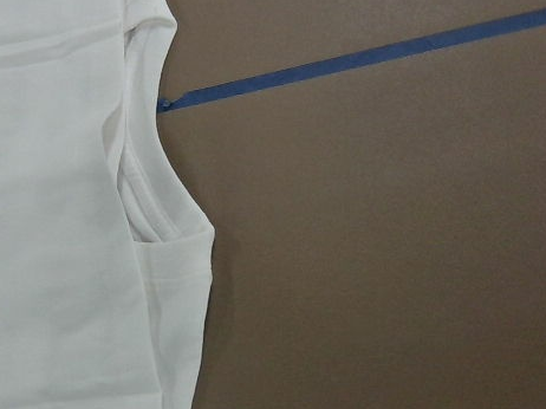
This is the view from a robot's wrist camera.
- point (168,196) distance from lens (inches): 12.3
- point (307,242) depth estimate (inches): 11.6
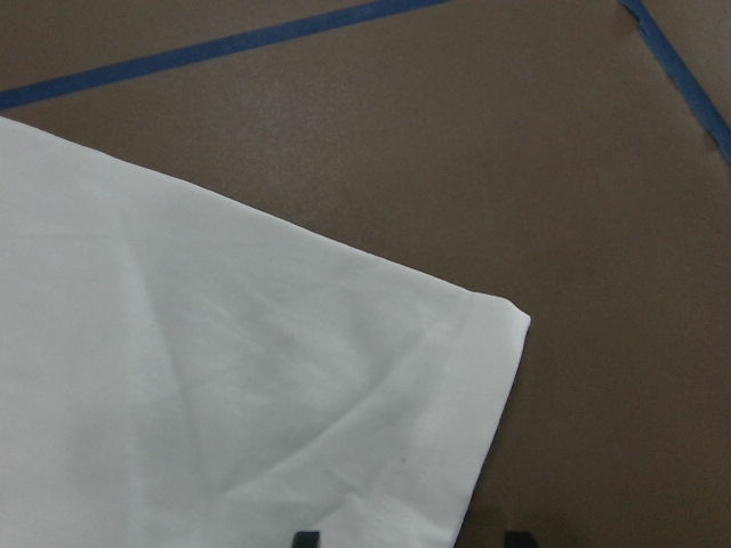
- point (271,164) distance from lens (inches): 8.3
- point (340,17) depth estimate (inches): 9.5
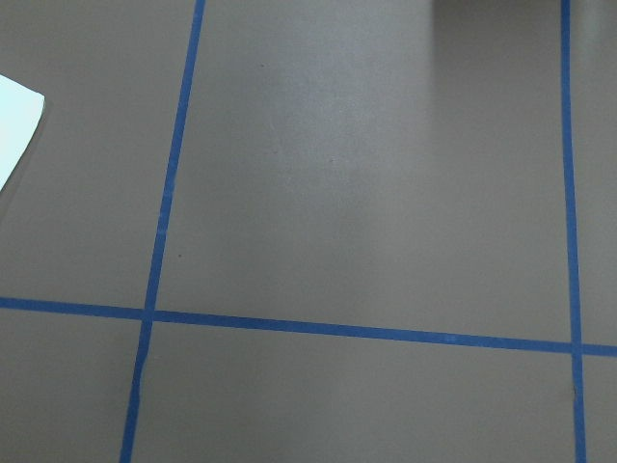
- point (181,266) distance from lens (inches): 16.5
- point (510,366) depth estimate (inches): 16.3
